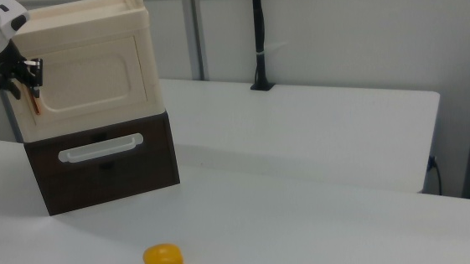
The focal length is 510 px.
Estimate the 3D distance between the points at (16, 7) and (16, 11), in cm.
0.9
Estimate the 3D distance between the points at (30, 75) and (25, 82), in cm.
2.7
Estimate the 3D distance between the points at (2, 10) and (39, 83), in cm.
17.1
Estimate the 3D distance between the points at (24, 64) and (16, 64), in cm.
1.6
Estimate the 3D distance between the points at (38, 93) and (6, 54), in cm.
15.5
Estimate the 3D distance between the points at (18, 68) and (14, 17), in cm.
11.6
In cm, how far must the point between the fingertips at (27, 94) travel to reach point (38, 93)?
3.1
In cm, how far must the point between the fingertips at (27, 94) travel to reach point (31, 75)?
6.2
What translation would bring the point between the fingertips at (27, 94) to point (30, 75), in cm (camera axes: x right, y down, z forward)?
2.5, -3.0, -5.1
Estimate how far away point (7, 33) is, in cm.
91.5
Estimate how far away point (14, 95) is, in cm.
109.1
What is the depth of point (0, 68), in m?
0.961
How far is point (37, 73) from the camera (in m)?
1.021
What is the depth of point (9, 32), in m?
0.920
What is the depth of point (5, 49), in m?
0.943
